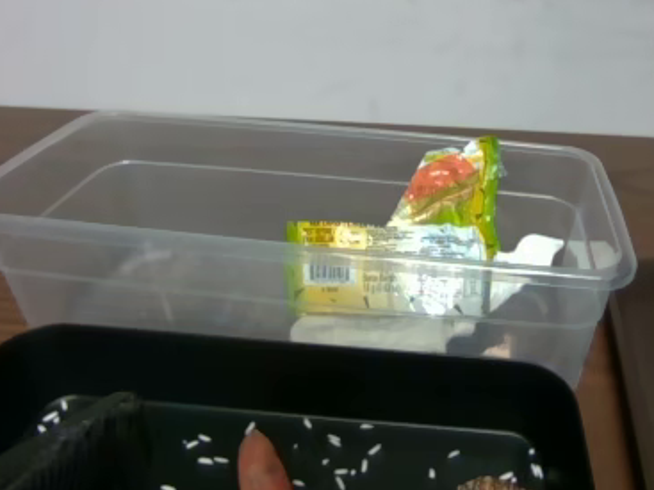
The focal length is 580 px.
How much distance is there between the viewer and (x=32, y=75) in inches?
25.73

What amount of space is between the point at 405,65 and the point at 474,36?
7.5 centimetres

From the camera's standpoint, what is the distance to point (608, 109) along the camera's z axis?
560 millimetres

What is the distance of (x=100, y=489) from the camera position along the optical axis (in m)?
0.091

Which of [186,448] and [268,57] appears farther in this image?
[268,57]

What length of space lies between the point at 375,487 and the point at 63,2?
0.556m

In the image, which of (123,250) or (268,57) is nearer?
(123,250)

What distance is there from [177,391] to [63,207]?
13.0cm

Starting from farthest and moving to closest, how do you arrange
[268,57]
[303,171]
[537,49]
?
[268,57] > [537,49] > [303,171]

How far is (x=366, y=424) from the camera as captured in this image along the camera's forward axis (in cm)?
29.2

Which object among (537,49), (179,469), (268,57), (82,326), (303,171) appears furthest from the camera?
(268,57)

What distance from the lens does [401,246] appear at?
32.1 cm

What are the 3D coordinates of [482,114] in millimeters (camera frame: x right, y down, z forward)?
(164, -137, 589)

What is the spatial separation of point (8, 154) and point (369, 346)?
45.0cm

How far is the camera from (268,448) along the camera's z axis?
0.273m

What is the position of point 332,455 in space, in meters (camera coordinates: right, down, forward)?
(0.004, 0.098, 0.278)

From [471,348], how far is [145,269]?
0.520ft

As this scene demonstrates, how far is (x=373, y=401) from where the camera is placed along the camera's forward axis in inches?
11.40

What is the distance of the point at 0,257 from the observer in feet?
1.007

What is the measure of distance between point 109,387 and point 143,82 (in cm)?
40.6

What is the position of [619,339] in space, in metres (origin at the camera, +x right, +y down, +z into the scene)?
(0.175, 0.057, 0.326)

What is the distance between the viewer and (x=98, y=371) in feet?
1.036

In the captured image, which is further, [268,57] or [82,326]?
[268,57]
